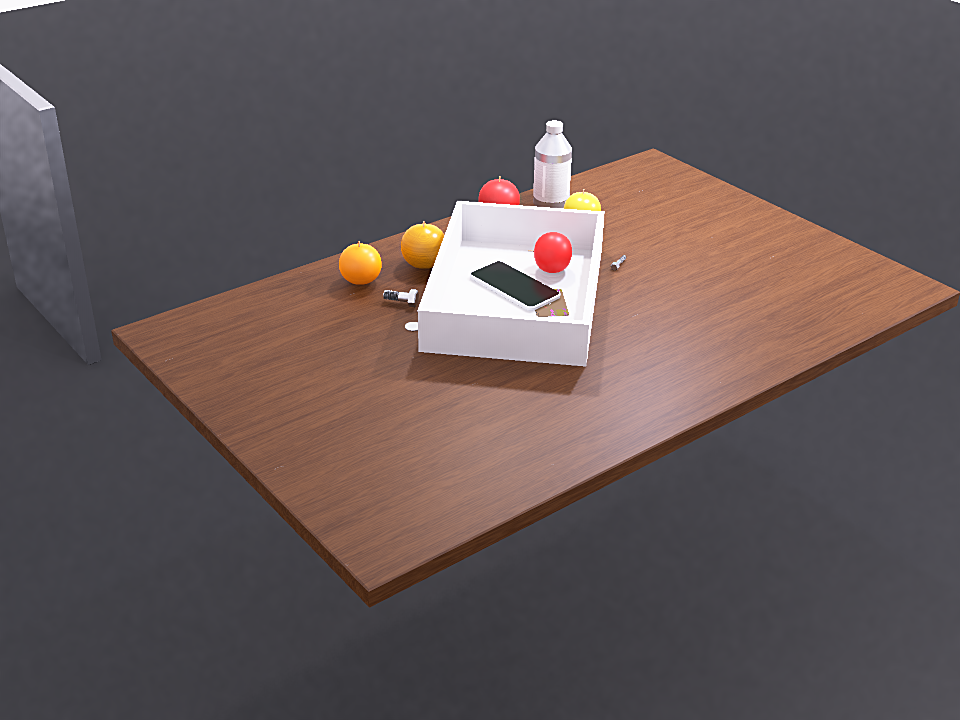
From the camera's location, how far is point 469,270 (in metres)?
2.151

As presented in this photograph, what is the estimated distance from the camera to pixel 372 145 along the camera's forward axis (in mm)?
4688

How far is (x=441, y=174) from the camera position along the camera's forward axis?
14.701ft

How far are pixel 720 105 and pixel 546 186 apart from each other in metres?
2.942

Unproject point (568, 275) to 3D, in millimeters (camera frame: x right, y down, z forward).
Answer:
(151, -144, 2140)

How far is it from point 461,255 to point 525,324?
351mm

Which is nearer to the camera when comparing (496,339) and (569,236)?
(496,339)

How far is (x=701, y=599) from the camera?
2.696 m

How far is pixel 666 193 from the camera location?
242.0cm

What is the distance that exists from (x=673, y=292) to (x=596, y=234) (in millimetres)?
162

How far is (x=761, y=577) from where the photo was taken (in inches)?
108.48

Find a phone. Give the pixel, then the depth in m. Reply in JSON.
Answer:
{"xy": [515, 285], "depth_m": 2.092}

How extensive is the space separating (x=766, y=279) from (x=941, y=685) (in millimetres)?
967

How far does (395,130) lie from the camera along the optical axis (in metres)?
4.809

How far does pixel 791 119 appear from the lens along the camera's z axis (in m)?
4.943

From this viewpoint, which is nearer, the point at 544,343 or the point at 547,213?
the point at 544,343

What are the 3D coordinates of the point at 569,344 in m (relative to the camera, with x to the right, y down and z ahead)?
(0.135, -0.023, 1.894)

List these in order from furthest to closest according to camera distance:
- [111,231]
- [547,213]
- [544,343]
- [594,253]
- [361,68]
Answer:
[361,68]
[111,231]
[547,213]
[594,253]
[544,343]
